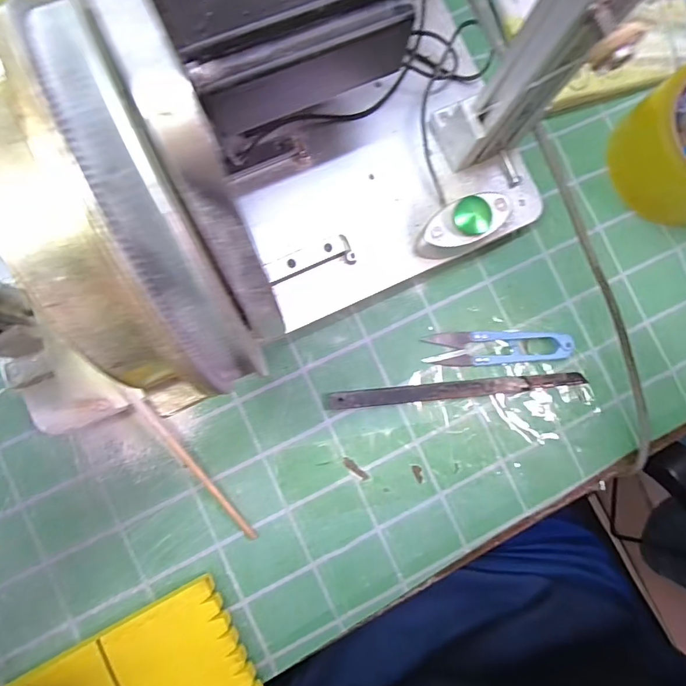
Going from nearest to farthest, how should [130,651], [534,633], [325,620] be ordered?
[130,651] → [325,620] → [534,633]

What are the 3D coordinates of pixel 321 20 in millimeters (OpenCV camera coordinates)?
(-9, -140, 190)

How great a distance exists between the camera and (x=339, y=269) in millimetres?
280

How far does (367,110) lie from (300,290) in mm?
132

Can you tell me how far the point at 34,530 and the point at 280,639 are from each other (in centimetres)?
16.6

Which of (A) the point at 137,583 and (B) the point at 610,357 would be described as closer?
(A) the point at 137,583

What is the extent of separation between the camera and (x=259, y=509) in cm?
28.2

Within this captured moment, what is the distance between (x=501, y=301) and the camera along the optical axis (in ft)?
1.017

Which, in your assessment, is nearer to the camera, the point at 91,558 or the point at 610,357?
the point at 91,558

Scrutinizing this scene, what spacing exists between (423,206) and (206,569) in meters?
0.271

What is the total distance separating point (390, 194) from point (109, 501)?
0.870ft

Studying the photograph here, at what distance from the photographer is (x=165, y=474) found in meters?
0.278

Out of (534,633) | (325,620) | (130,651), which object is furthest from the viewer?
(534,633)

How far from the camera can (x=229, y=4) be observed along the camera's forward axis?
18.0 centimetres

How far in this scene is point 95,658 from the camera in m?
0.250

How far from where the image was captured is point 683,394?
1.043 feet

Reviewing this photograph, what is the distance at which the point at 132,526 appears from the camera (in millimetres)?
273

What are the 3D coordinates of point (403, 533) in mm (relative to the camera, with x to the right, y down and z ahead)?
(40, 127, 292)

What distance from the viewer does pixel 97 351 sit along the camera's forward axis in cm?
11.4

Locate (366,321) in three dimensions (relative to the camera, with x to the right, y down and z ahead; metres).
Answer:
(0.016, -0.015, 0.301)

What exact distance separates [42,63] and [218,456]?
23.4 cm

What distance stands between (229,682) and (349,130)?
347 mm
